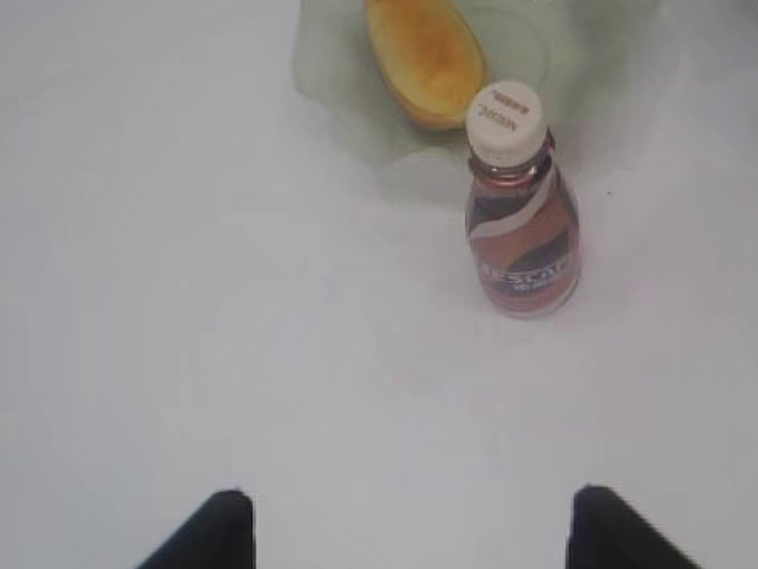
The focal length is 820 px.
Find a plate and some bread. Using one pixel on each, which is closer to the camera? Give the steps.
Plate: pixel (554, 22), depth ≈ 53.5 cm
Bread: pixel (429, 52), depth ≈ 47.5 cm
Comparison: 47.5 < 53.5
Closer: bread
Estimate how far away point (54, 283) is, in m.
0.558
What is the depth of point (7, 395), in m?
0.537
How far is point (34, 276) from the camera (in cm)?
56.3
